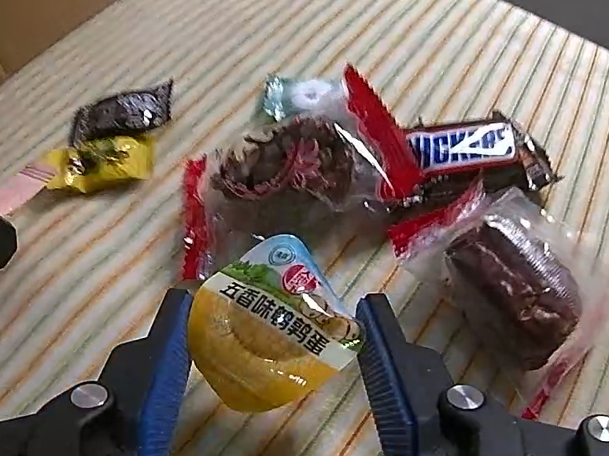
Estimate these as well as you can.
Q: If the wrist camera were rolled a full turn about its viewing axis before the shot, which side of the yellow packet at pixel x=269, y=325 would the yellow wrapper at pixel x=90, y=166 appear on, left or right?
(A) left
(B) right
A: (A) left
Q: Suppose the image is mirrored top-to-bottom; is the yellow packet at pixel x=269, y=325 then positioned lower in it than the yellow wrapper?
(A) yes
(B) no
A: (B) no
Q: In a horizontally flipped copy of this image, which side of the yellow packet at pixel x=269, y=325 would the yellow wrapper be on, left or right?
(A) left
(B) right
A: (B) right
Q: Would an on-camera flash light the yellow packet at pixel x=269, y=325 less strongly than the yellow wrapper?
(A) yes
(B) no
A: (B) no
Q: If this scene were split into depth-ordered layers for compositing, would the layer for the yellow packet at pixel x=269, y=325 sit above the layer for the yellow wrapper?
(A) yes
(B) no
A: (A) yes
